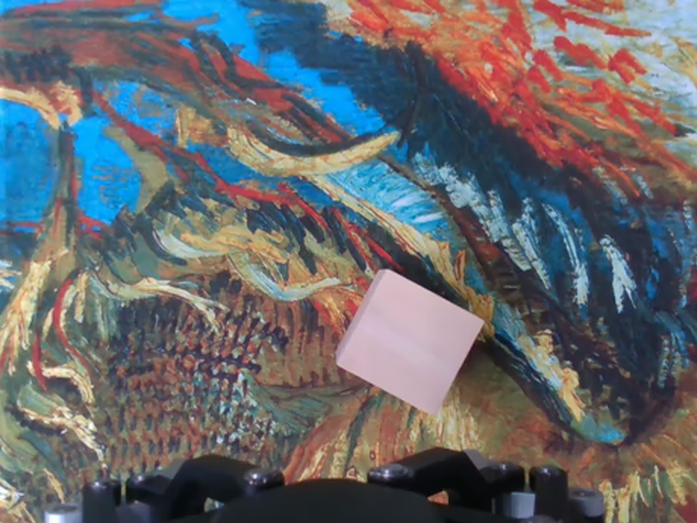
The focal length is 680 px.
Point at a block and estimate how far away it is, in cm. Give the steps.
Position in the image: (412, 332)
Endpoints: (356, 314), (458, 367)
Span in pixels = sqrt((458 - 356)^2 + (367 - 314)^2) = 115 px
Real span: about 6.1 cm
Depth = focal length * real span / span in pixels = 680 * 6.1 / 115 = 36.1 cm
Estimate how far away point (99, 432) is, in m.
0.415
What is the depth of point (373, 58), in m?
0.418
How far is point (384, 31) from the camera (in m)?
0.418
